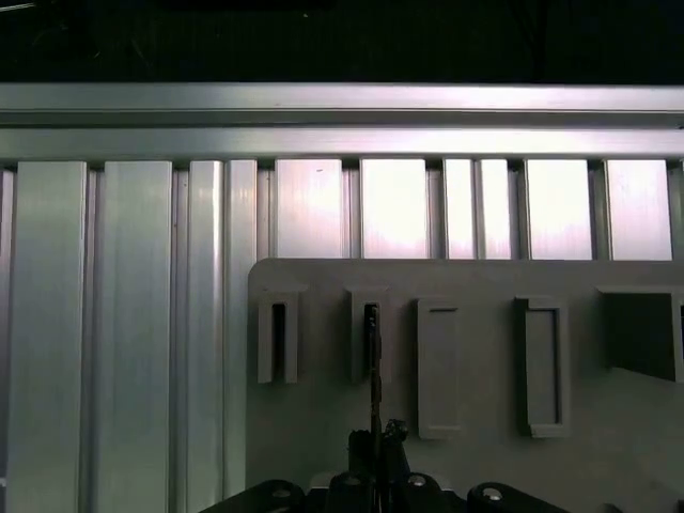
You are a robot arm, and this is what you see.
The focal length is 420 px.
Length of the straight line joining the ram at (375, 368) and the fixture at (481, 363)? Report lengths in cm. -> 6.6 cm
Length of the straight line joining the point at (293, 73) and the point at (264, 39)? Report lengths in cm. -> 11.0 cm
Length of the straight line joining the point at (72, 419) and the point at (284, 271)? Report lengths in cm. -> 11.5 cm
Length of the straight line joining the point at (159, 206) and the point at (399, 362)? Report lengths in cm. -> 12.9 cm
Estimate how far from the lens the ram at (375, 368) is. Report lengths in cm. -> 14.6 cm
